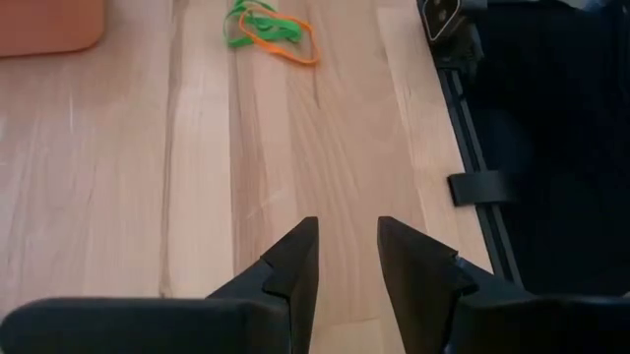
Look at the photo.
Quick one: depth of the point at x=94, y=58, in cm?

25.3 centimeters

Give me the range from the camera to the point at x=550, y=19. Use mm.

569 millimeters

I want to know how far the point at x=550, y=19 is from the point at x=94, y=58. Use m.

0.705 meters

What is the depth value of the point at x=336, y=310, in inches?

8.2 inches

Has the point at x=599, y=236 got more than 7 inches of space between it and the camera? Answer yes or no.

Yes

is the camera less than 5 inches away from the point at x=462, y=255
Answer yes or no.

No

